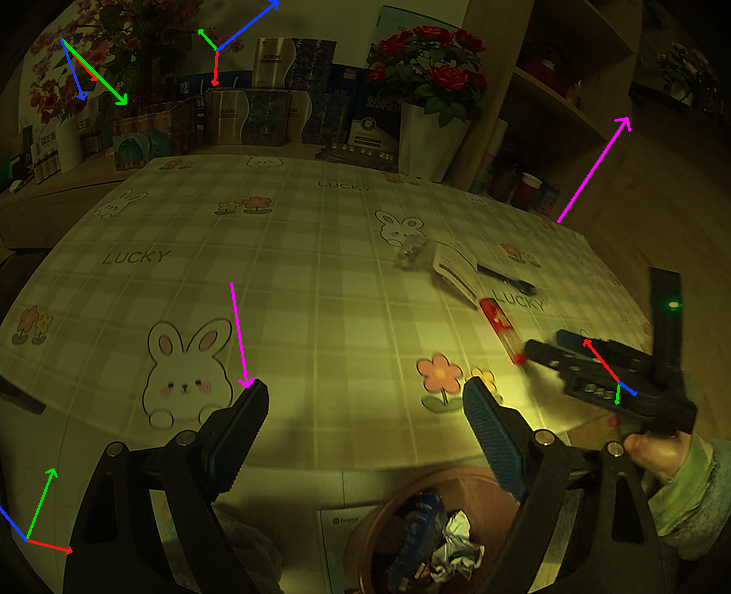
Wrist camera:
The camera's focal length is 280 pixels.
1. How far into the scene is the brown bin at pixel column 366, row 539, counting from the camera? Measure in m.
Roughly 0.229 m.
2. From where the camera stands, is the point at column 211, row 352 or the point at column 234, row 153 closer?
The point at column 211, row 352.
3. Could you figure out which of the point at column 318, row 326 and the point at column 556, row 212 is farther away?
The point at column 556, row 212.
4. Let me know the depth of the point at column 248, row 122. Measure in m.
Roughly 0.601 m.
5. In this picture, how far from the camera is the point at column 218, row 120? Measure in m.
Roughly 0.584 m.
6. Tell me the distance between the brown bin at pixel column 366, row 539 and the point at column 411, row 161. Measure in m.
Roughly 0.741 m.
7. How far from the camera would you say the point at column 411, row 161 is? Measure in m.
Roughly 0.630 m.
